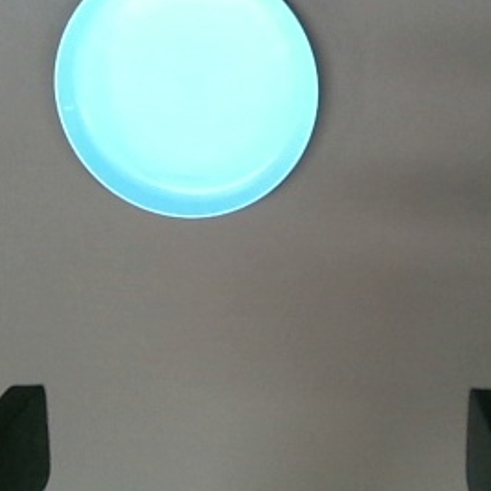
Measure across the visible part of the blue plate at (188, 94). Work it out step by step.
Actual span ≈ 18.3 cm
Edge pixels: (56, 87), (317, 87)
Span in pixels = 317 − 56 = 261 px
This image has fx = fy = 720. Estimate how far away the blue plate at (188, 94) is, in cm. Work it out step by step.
Depth = focal length × actual span / span in pixels = 720 × 18.3 / 261 = 50.5 cm
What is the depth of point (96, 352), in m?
0.572
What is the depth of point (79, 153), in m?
0.508
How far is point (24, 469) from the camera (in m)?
0.140
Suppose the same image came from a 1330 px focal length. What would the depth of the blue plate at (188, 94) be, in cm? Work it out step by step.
Depth = focal length × actual span / span in pixels = 1330 × 18.3 / 261 = 93.3 cm
